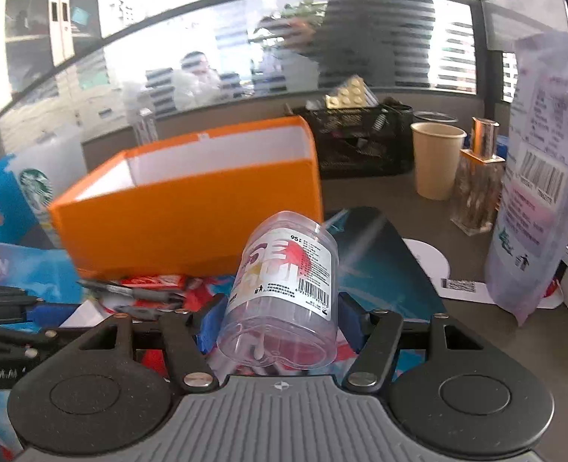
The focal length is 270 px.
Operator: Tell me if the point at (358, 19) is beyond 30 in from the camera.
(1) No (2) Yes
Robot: (1) No
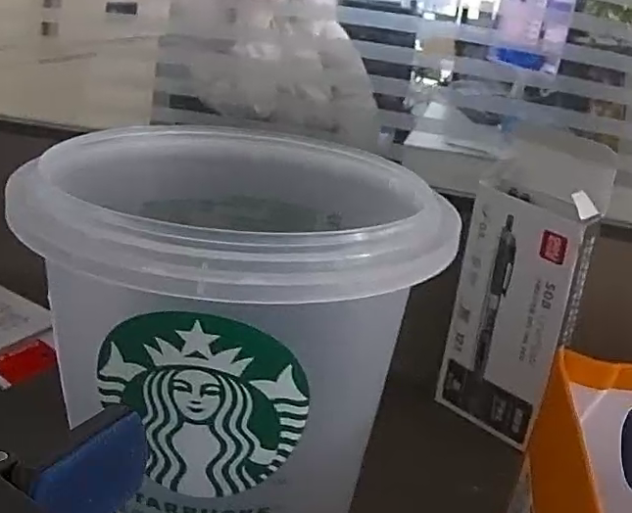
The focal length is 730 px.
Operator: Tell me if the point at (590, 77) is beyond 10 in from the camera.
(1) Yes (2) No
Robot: (1) Yes
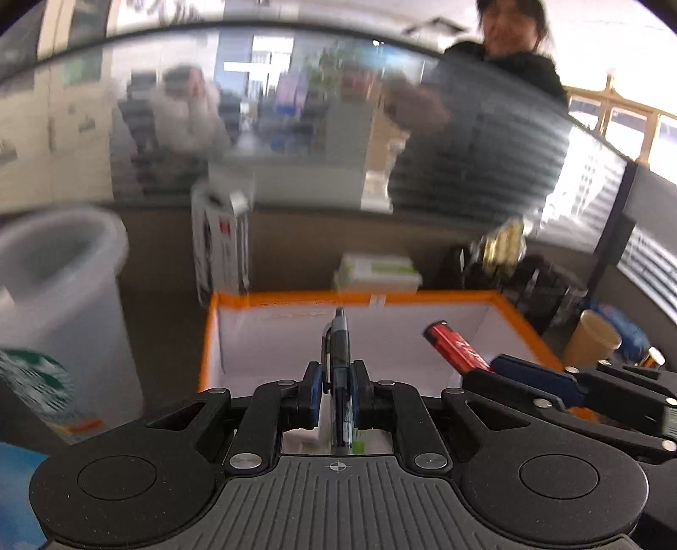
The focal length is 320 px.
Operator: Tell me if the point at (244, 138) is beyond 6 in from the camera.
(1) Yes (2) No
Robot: (1) Yes
